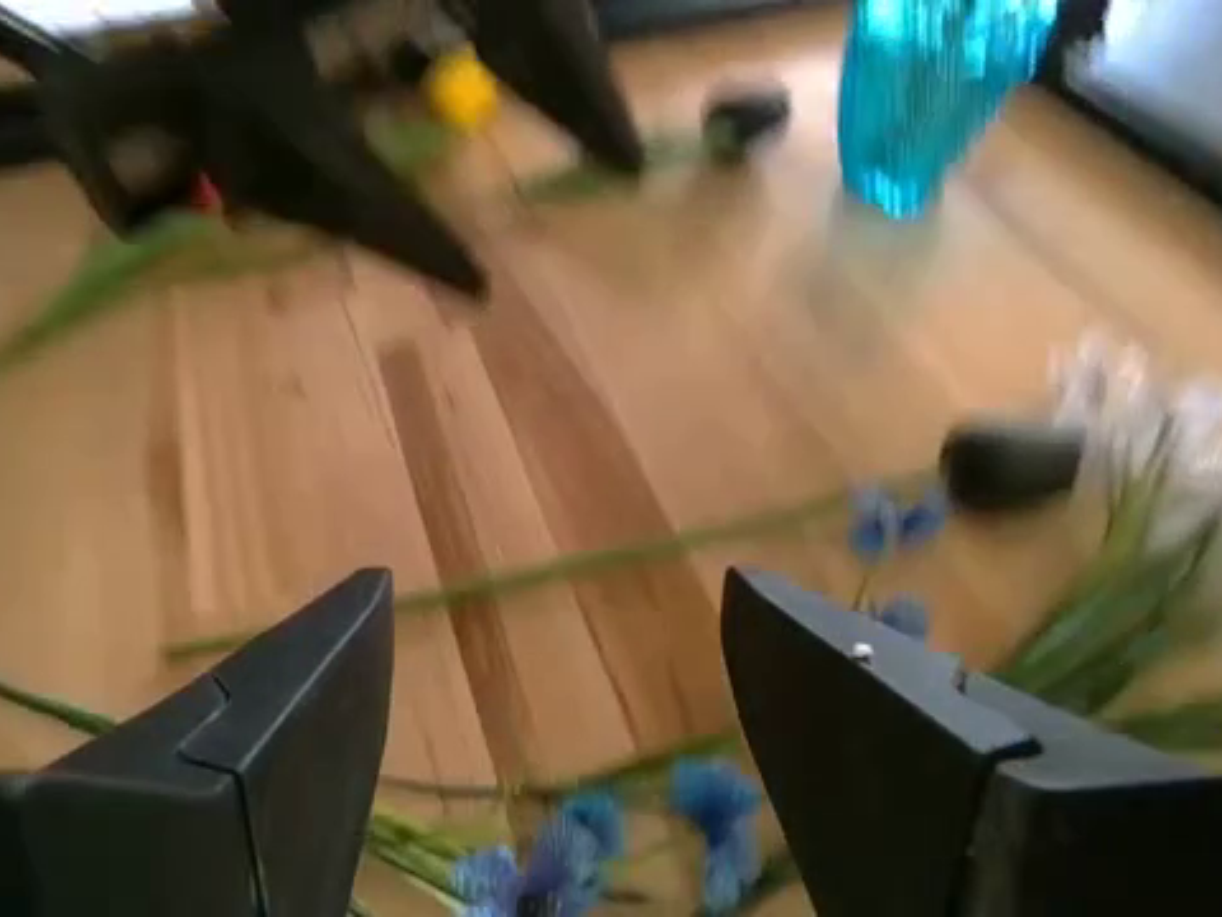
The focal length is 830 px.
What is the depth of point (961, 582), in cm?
28.7
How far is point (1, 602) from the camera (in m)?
0.301
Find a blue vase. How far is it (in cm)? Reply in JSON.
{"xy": [943, 54], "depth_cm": 35.6}
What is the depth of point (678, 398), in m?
0.347
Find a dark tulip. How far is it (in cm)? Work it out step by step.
Pixel: (1011, 459)
Opposite edges: (1011, 421), (1011, 508)
Apparent size = 508 - 421 = 87 px
Real size ≈ 3.1 cm
Distance = focal length * real size / apparent size = 830 * 3.1 / 87 = 29.6 cm
